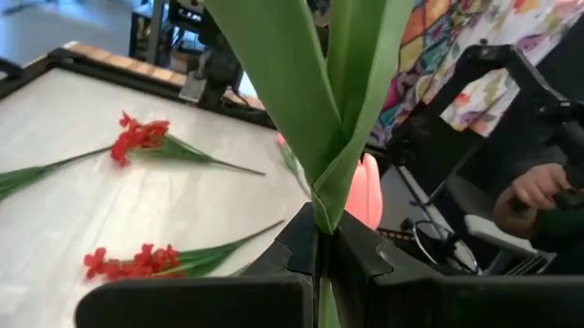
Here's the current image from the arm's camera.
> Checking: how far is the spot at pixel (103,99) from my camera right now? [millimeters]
641
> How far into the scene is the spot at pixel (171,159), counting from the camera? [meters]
0.576
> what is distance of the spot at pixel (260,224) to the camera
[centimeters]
53.5
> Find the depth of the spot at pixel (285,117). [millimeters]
76
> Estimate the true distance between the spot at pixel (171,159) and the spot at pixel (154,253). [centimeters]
23.8
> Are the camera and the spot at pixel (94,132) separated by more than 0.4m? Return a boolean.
true
